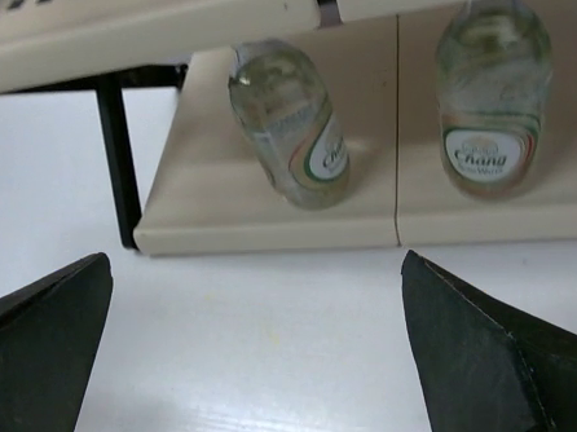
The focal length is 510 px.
Operator: Quick one: depth of point x=31, y=291, in centimeters? Answer in JSON.
Robot: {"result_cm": 11.0}
Operator: Need the camera-distance difference: point x=89, y=276 minus point x=531, y=333. In centimeters, please. Answer in JSON.
Robot: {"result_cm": 4.3}
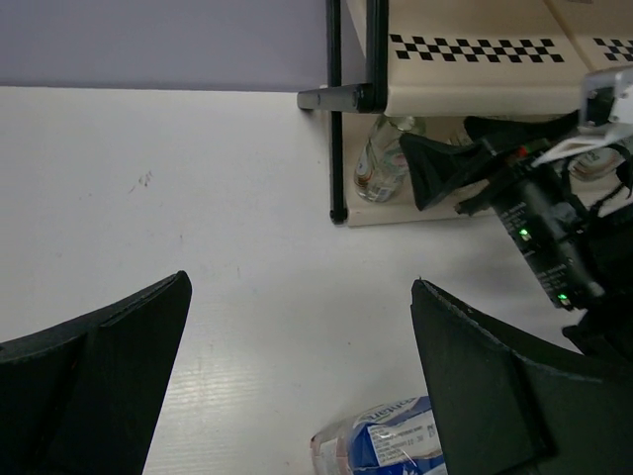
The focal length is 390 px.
Operator: Quick one: depth of point x=467, y=410, in centimeters? Answer in JSON.
Robot: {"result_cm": 9.4}
Operator: Need the camera-distance difference: point x=172, y=50 minus point x=418, y=289. In centimeters, please. Answer in JSON.
Robot: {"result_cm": 41.6}
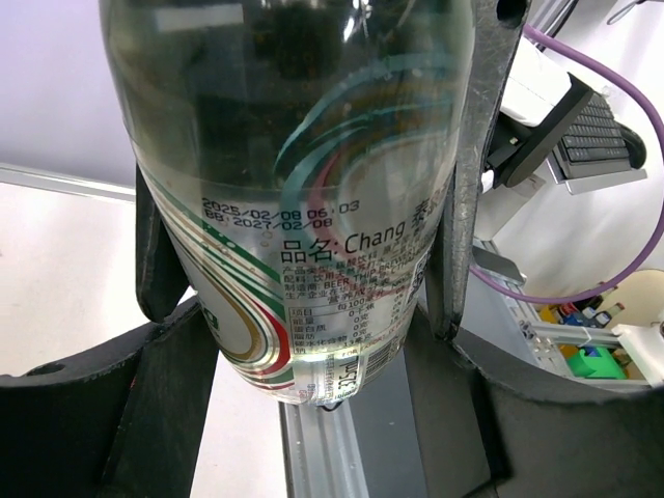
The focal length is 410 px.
Operator: Quick one: depth of point x=341, y=266, in centimeters? Answer in JSON.
Robot: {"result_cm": 7.7}
Operator: Need the camera-distance difference: point x=18, y=159 minus point x=149, y=465. In centimeters, please. Answer in JSON.
Robot: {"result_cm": 52.5}
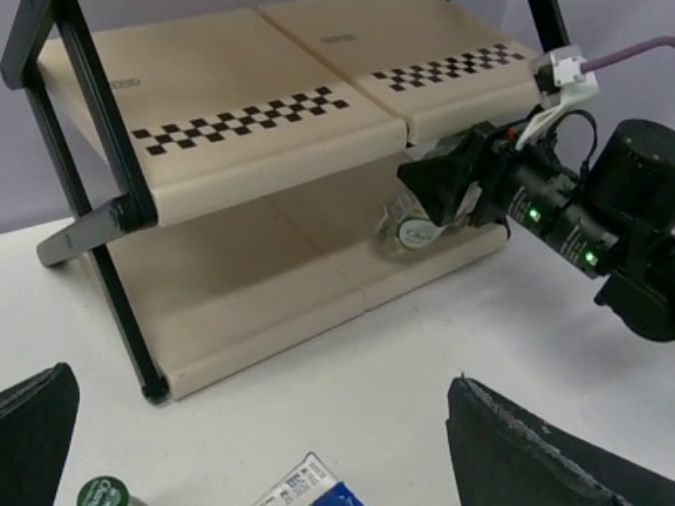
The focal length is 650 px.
Operator: Quick one: depth of point x=14, y=302, in centimeters? Answer in JSON.
Robot: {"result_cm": 63.2}
Operator: Need the camera-distance difference: point x=649, y=100 minus point x=214, y=422. In centimeters, please. Answer in JSON.
Robot: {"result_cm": 27.8}
